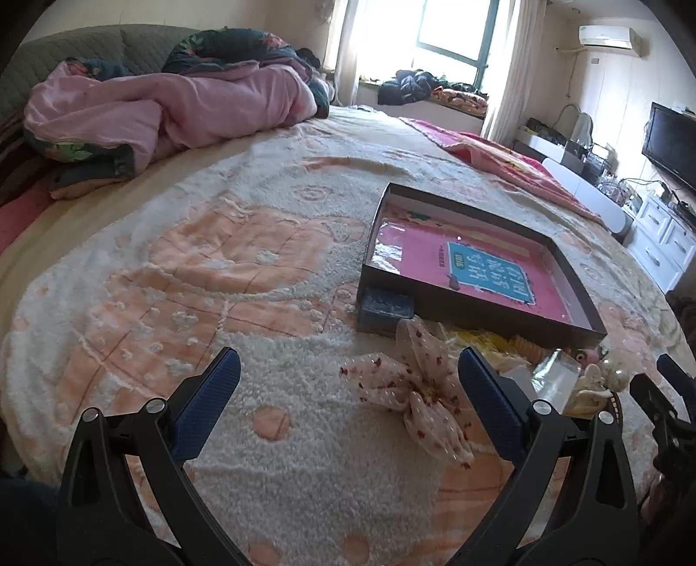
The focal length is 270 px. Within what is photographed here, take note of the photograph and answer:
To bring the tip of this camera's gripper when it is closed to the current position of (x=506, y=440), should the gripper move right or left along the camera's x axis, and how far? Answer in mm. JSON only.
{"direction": "right", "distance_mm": 49}

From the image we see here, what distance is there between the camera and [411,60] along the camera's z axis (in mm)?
2279

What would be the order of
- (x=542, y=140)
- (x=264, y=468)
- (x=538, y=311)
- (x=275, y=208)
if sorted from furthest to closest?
(x=542, y=140), (x=275, y=208), (x=538, y=311), (x=264, y=468)

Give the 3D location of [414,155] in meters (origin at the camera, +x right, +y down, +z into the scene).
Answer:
(0.192, -0.347, 0.691)

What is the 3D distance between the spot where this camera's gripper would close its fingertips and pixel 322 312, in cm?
9.1

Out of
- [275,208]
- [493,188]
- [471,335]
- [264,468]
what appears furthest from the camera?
[493,188]

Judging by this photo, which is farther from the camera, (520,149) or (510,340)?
(520,149)

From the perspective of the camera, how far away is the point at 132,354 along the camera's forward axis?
149 mm

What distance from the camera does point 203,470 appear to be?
0.106 meters

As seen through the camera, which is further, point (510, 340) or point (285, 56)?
point (285, 56)

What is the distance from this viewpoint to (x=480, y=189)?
57.2 cm

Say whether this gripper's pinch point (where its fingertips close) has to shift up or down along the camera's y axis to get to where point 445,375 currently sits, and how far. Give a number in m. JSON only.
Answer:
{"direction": "down", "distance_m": 0.027}

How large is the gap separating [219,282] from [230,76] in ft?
2.144

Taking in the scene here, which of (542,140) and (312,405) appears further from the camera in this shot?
(542,140)

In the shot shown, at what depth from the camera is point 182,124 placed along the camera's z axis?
469 millimetres

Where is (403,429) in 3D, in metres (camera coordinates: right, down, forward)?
(0.036, 0.095, 0.146)

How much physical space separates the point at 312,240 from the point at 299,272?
6.3 centimetres

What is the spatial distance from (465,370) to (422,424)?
0.151 ft

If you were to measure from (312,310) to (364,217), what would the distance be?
0.193 metres

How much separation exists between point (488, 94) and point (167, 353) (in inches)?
132.86

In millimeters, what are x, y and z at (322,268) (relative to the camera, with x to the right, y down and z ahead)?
(-24, -9, 264)

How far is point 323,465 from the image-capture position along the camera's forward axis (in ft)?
0.405

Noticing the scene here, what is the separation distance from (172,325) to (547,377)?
0.305m

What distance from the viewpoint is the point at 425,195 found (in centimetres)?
38.3

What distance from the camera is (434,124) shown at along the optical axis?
7.715ft

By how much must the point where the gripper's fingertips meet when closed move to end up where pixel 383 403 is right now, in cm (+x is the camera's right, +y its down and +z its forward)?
(2.0, 3.4, 0.4)

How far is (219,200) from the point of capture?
34.8 centimetres
